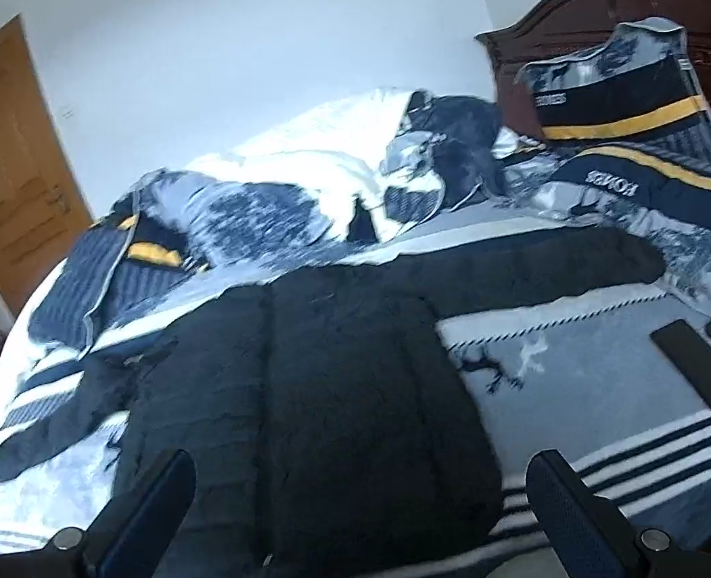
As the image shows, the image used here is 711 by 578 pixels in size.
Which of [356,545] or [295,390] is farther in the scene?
[295,390]

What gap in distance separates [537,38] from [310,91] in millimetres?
1134

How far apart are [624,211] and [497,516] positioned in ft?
2.244

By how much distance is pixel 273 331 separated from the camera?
70.7 centimetres

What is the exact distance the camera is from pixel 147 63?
171.6 cm

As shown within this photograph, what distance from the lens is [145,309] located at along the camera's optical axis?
1.063 meters

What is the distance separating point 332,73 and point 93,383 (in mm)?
1838

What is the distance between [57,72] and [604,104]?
2.467 m

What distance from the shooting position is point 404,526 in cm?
34.1

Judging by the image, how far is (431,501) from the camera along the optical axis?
350mm

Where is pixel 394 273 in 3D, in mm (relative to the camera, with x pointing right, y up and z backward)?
(70, 28, -752)

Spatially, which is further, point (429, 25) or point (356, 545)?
point (429, 25)

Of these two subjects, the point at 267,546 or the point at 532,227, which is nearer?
the point at 267,546

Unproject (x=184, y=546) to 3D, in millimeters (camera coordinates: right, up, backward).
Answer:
(-187, -272, -357)

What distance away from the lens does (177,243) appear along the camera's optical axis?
1.149 meters

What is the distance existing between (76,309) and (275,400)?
81.7 centimetres

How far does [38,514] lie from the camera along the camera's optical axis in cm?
47.0

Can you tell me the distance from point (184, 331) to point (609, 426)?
75.0 cm

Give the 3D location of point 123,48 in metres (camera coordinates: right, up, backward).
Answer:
(-1.185, 1.282, -1.643)

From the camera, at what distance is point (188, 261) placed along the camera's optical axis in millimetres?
1163

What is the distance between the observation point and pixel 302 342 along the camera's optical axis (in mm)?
647

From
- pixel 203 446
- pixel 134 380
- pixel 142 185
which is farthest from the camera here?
pixel 142 185

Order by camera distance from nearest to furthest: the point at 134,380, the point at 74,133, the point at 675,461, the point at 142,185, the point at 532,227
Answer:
1. the point at 675,461
2. the point at 134,380
3. the point at 532,227
4. the point at 142,185
5. the point at 74,133
